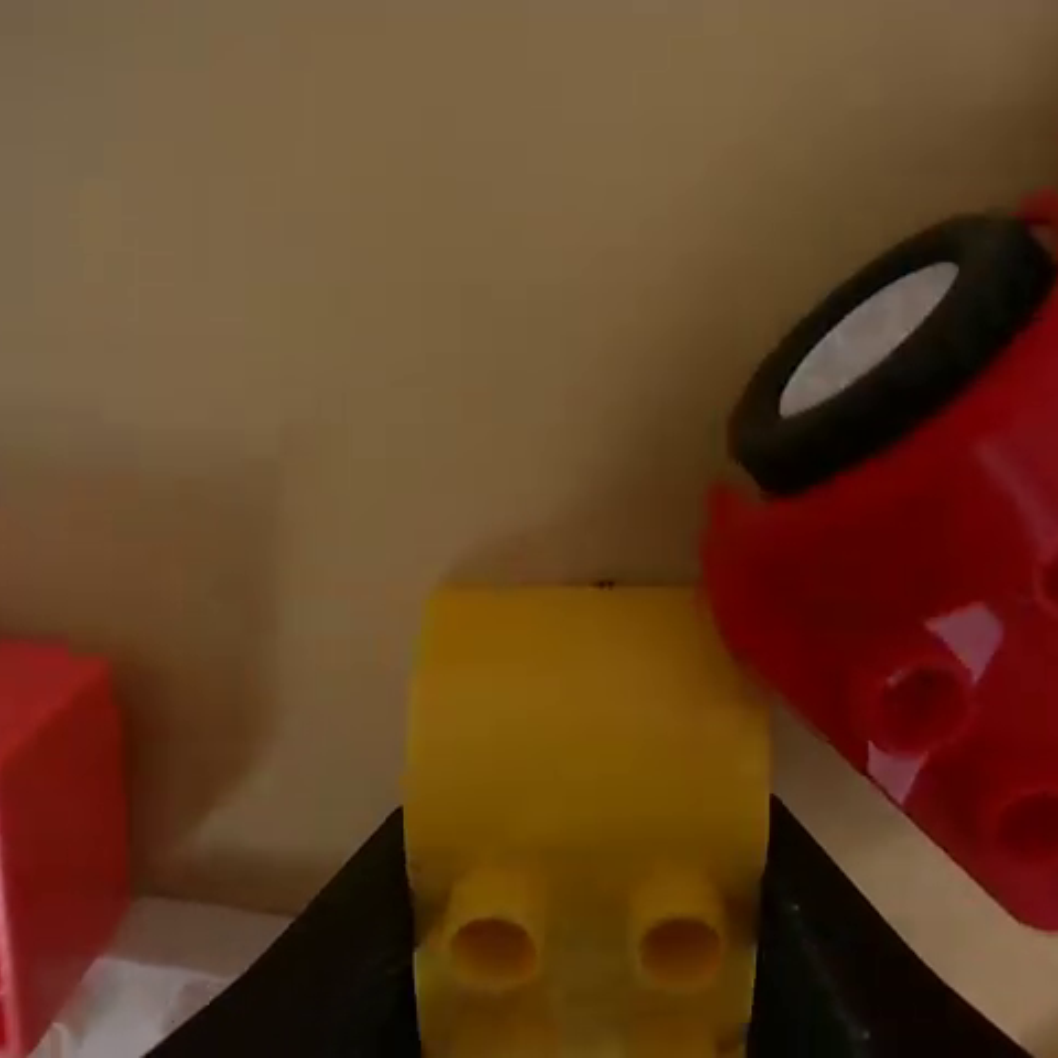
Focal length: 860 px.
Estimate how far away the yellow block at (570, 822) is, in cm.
7.1
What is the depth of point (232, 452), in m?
0.09
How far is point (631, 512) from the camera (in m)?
0.09
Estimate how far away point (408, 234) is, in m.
0.08
